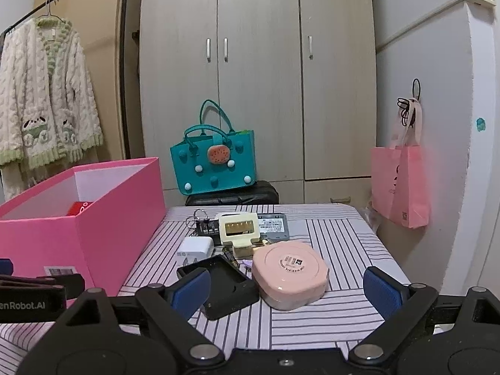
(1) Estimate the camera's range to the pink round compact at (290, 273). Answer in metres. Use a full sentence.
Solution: Seen from the camera, the pink round compact at (290, 273) lies at a depth of 0.273 m.
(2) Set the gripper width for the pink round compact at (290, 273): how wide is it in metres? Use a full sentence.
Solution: Side to side, the width of the pink round compact at (290, 273) is about 0.074 m.
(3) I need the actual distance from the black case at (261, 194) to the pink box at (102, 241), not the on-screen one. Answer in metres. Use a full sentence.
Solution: The segment joining the black case at (261, 194) and the pink box at (102, 241) has a length of 0.815 m.
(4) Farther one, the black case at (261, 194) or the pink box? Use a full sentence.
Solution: Between the black case at (261, 194) and the pink box, the greater distance from the camera belongs to the black case.
